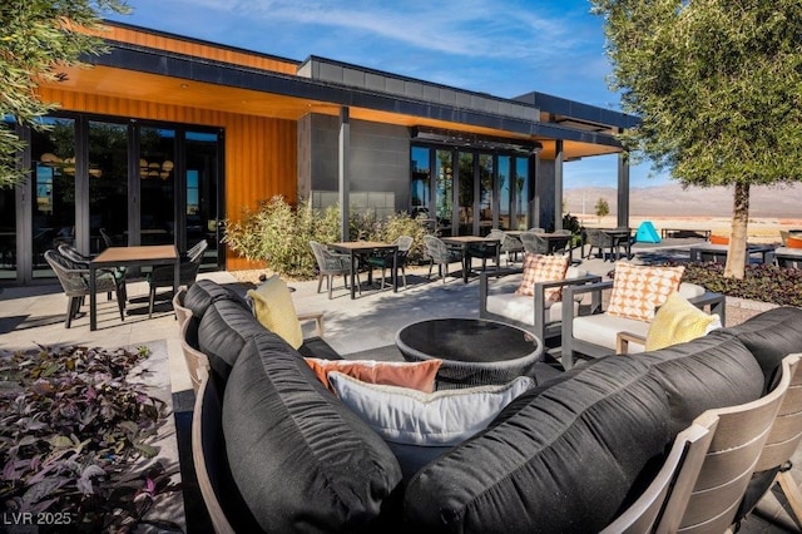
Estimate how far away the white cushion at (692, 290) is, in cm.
375.0
